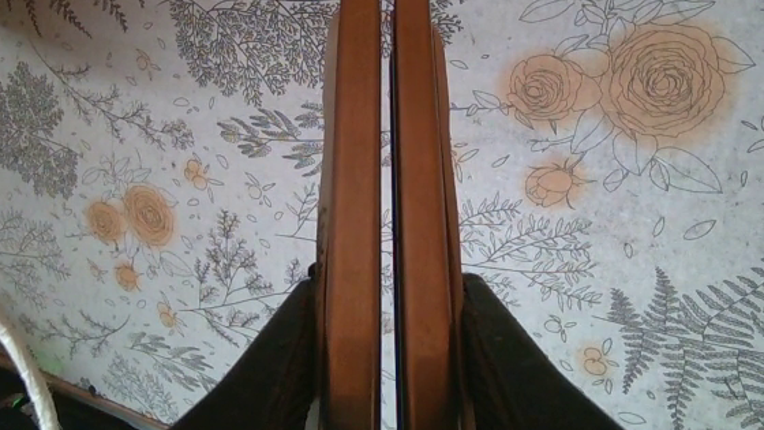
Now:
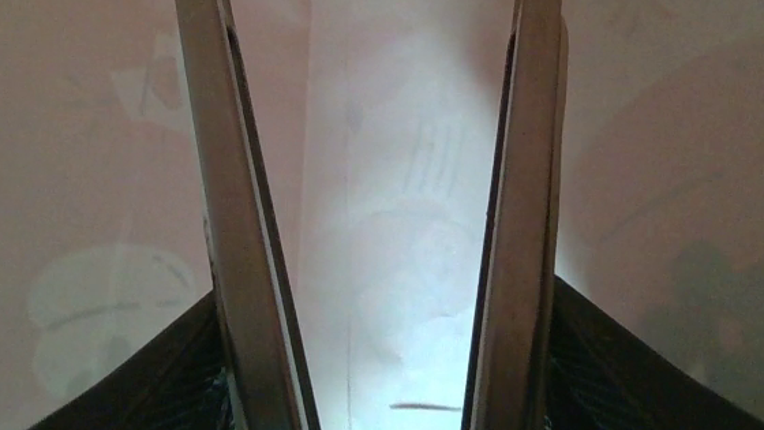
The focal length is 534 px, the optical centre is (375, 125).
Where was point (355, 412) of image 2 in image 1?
[144, 295]
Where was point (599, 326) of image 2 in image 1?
on the gripper
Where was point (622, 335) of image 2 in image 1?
on the gripper
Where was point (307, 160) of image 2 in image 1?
[39, 135]
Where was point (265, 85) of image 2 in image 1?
out of view
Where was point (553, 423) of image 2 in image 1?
on the gripper
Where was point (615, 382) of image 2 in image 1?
on the gripper
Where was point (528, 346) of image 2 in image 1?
on the gripper
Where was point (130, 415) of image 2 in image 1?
on the gripper
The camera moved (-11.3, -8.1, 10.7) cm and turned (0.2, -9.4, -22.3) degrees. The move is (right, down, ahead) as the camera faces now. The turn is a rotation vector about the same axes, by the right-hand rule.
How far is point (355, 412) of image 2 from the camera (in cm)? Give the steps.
In image 1: (144, 295)
Lens distortion: small
With the camera's turn undone = (144, 295) rotated by (-0.2, 9.4, 22.3) degrees = (196, 208)
Disparity in y = 208 − 412 = -204 px
Pixels from centre = 208 − 125 = 83 px
Depth = (focal length × move down − pixels from centre × move ahead) ÷ disparity = (534 × (-8.1) − 83 × 10.7) ÷ (-204) = (-4325.4 − 888.1) ÷ (-204) = -5213.5 ÷ (-204) = 25.6 cm
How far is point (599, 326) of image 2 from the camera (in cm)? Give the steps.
In image 1: it moves with the camera, so can't triangulate
Depth ≈ 7.1 cm
